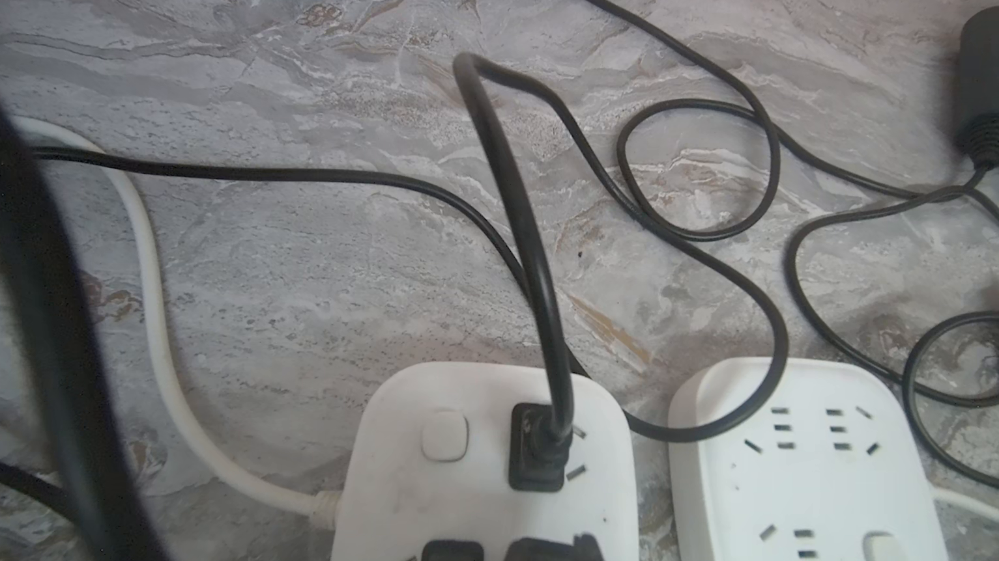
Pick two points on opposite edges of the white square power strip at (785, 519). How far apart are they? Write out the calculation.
Actual span ≈ 10.1 cm
Edge pixels: (680, 547), (926, 482)
Apparent span = √((926 - 680)² + (547 - 482)²) = 254 px
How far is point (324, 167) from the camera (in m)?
0.212
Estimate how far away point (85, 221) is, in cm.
18.3
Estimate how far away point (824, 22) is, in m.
0.334
